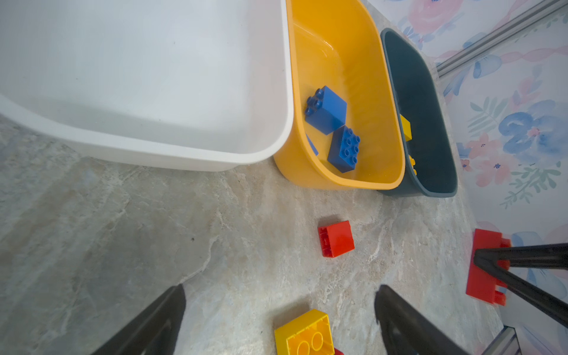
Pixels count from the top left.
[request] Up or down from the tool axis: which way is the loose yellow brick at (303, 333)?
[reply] Down
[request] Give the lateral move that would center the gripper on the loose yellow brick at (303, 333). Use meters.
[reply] Right 0.022 m
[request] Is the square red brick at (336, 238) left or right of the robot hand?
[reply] Right
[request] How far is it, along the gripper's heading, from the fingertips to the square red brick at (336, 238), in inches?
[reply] 4.3 in
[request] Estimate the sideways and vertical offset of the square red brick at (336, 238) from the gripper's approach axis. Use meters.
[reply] Right 0.065 m; down 0.064 m
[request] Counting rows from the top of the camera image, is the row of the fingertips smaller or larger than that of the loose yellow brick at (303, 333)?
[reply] Smaller
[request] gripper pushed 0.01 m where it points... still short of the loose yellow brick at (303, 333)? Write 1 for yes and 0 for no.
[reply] 1
